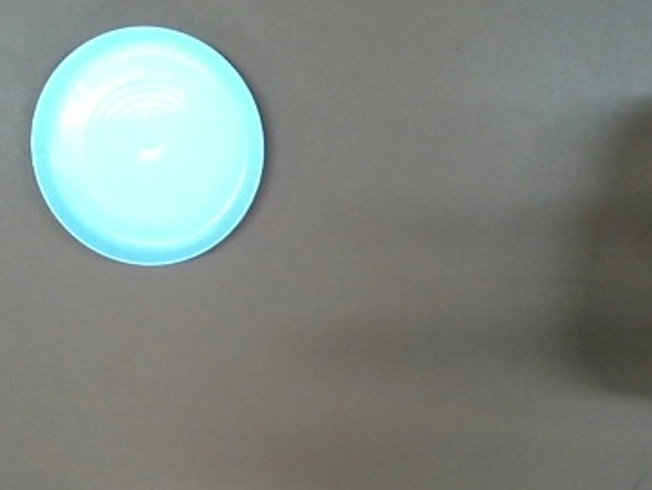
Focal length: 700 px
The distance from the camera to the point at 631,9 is 0.595 m.
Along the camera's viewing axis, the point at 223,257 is 0.592 m out.
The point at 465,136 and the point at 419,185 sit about 0.053 m from each other.
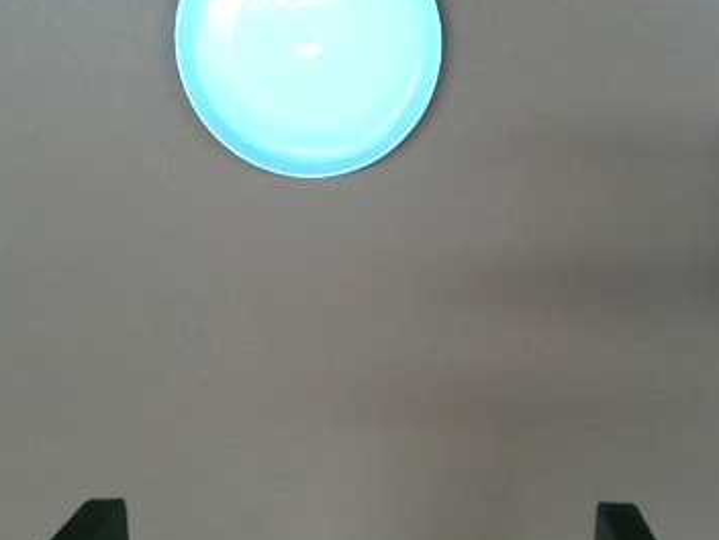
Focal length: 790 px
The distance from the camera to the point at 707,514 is 0.641 m.
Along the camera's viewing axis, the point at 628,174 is 0.575 m out.
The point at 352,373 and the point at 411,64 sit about 0.243 m from each other.
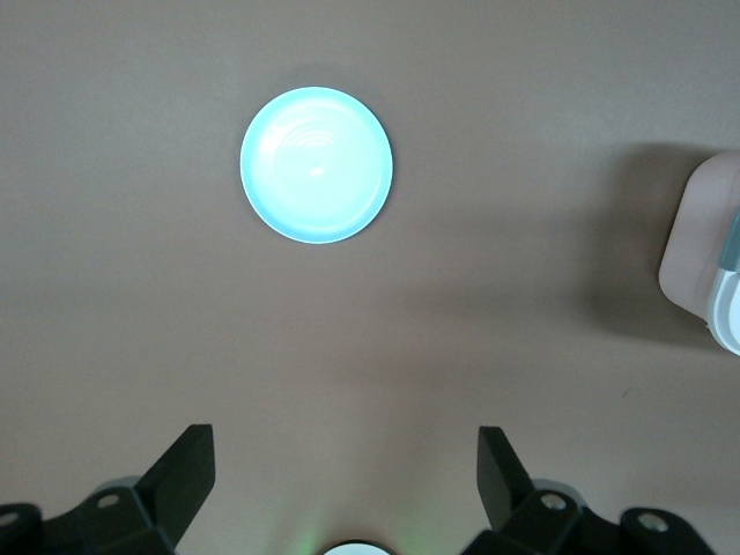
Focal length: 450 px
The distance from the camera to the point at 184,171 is 0.569 m.
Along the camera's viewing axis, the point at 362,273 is 0.597 m out.
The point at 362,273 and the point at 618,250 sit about 0.337 m from each other.
